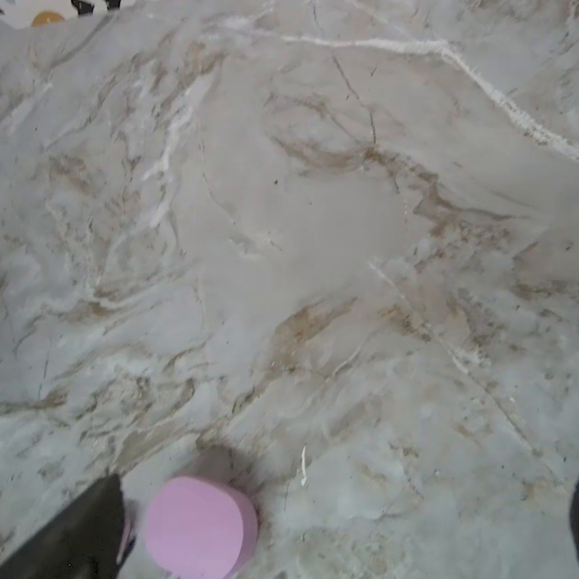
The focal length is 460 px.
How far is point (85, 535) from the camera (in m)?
0.081
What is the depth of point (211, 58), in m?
0.417
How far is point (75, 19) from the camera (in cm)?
50.3
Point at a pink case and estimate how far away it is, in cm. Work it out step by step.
Pixel: (201, 530)
Edge pixels: (143, 512), (254, 549)
Span in the image = √((254 − 143)² + (549 − 512)²) = 117 px
Actual span ≈ 6.4 cm
Distance = focal length × actual span / span in the image = 460 × 6.4 / 117 = 25.2 cm
